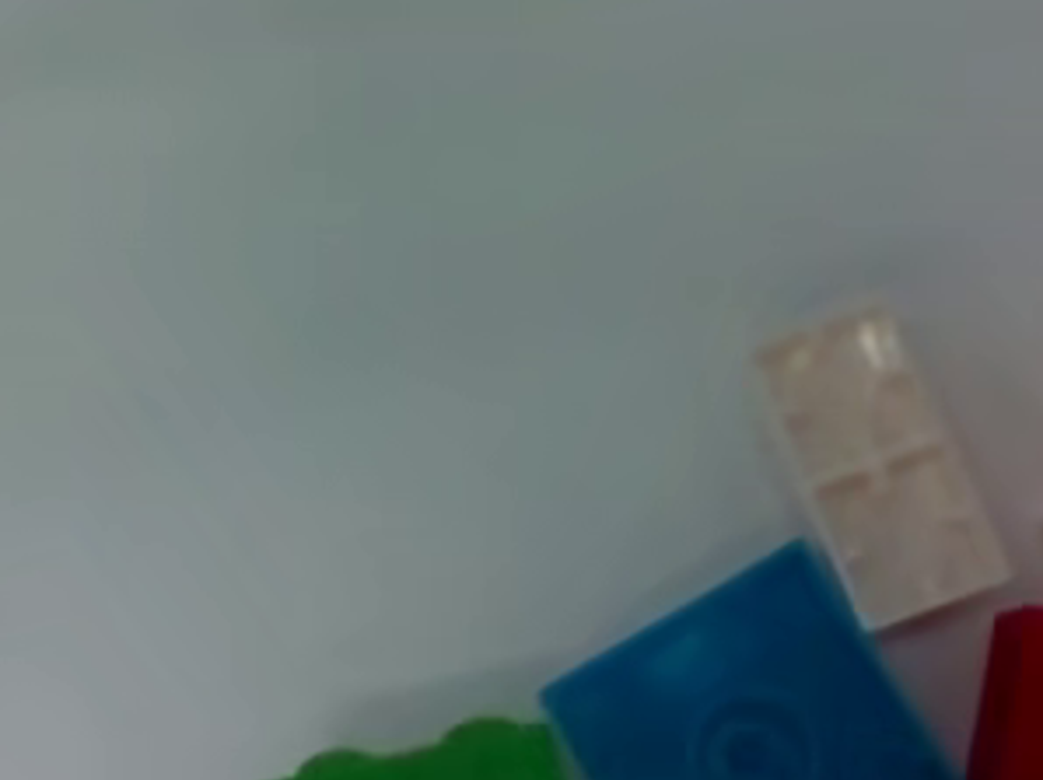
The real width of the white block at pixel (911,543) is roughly 0.016 m.
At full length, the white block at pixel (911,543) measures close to 0.032 m.
